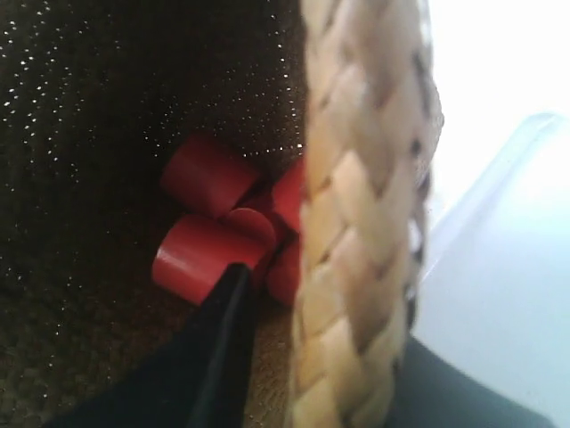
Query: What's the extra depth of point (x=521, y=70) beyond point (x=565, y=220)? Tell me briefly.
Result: The depth of point (x=521, y=70) exceeds that of point (x=565, y=220) by 54 mm.
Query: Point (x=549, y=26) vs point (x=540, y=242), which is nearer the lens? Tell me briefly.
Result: Measured from the camera, the closer of point (x=549, y=26) and point (x=540, y=242) is point (x=540, y=242).
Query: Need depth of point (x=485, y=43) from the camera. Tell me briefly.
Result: The range from the camera to point (x=485, y=43) is 406 mm.
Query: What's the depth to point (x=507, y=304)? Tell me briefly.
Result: From the viewpoint of this photo, point (x=507, y=304) is 322 mm away.
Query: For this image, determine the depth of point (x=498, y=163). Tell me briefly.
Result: The camera is separated from point (x=498, y=163) by 362 mm.
